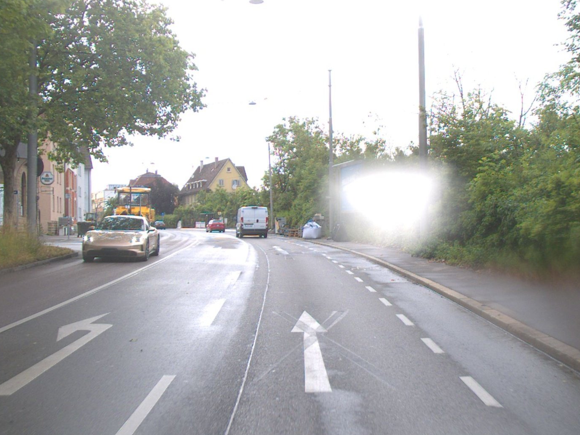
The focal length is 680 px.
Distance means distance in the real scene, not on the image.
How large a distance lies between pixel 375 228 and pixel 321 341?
27098mm

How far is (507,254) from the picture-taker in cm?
1526

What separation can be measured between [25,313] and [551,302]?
325 inches

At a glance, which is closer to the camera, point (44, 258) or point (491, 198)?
point (491, 198)

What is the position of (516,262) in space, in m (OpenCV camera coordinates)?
(4.90, 0.93, 14.50)

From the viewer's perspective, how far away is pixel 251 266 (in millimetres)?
19740

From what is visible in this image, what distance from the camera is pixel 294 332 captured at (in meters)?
8.81

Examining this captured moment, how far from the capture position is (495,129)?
20.8m

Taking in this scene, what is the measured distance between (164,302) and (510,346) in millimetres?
6275

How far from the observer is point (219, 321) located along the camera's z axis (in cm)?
1008

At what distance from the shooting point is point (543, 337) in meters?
7.73

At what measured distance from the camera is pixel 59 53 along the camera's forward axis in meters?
23.4

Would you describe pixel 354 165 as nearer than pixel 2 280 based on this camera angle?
No

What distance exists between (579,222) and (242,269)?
9698 mm

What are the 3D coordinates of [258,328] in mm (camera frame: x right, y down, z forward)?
(-426, 1411, 9198)

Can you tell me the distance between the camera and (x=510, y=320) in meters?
9.04

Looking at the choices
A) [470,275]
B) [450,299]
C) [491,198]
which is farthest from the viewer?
[491,198]

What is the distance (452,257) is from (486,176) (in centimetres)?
368

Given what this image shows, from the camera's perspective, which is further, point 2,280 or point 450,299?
point 2,280

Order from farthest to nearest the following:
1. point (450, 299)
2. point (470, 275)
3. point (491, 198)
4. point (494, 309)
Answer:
point (491, 198) → point (470, 275) → point (450, 299) → point (494, 309)

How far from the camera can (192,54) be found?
26.1m

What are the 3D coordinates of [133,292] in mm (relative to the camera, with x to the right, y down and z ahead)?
(-3019, 1391, 13498)

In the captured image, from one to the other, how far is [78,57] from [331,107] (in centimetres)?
2283
